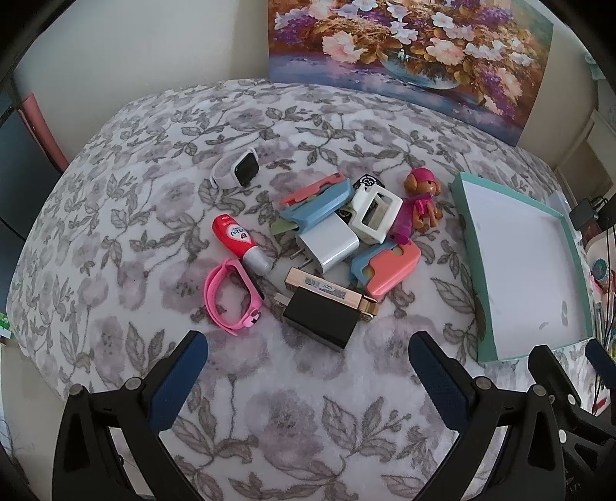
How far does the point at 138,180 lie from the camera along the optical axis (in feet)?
0.905

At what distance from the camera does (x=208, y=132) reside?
1.044 ft

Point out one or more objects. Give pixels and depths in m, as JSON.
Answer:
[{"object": "white charger", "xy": [327, 247], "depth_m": 0.202}, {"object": "pink wristband", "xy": [231, 301], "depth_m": 0.207}, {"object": "red tube", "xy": [235, 243], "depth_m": 0.209}, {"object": "floral blanket", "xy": [154, 216], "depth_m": 0.248}, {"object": "black charger", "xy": [320, 320], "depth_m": 0.163}, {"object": "white smartwatch", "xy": [237, 170], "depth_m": 0.241}]

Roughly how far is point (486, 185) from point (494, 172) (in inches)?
4.21

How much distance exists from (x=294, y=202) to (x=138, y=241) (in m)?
0.195

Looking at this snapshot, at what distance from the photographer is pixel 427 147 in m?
0.303

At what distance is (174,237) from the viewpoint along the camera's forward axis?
0.234 metres

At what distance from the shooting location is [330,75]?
1.201ft

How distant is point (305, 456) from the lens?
14.8 centimetres

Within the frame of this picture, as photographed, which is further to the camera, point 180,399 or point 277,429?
point 277,429

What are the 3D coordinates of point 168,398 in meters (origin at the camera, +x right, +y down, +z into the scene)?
(-0.050, 0.048, 0.065)

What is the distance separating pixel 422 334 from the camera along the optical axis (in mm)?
100

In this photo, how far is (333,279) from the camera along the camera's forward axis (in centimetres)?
21.6

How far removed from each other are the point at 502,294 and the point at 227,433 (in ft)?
1.041

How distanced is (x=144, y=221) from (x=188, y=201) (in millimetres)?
66

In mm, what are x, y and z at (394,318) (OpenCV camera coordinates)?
(79, 48, 201)

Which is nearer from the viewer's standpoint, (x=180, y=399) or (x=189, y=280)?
(x=180, y=399)
